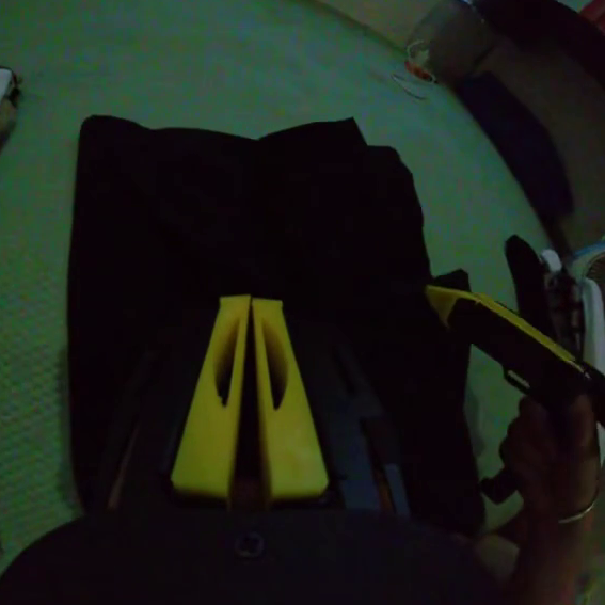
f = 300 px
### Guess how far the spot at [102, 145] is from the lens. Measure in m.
0.263 metres

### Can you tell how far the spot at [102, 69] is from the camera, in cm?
30.9 centimetres

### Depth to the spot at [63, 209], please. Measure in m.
0.230 metres

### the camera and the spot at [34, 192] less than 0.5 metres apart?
yep

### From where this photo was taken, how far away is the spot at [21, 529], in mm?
129 millimetres

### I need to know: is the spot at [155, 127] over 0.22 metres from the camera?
yep

